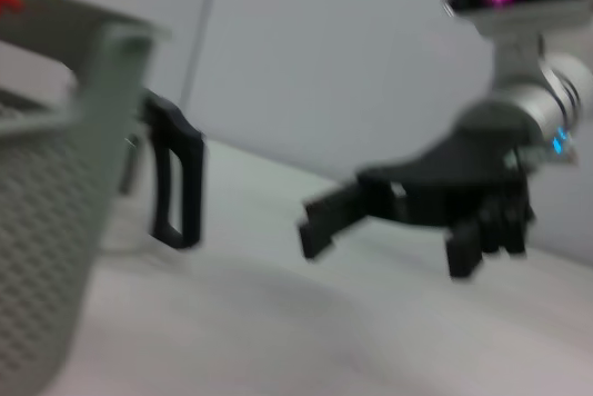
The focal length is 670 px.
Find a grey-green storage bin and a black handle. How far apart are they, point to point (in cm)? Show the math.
Grey-green storage bin: pixel (20, 174), depth ≈ 26.0 cm
Black handle: pixel (173, 135), depth ≈ 49.3 cm
Offset in the image plane ≈ 3.1 cm
Depth offset = 49.3 - 26.0 = 23.3 cm
Straight-line distance = sqrt(offset in the image plane^2 + depth offset^2) = sqrt(3.1^2 + 23.3^2) = 23.5 cm
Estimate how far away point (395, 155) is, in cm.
87.6
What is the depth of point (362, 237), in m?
0.703
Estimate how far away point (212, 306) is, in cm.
48.1
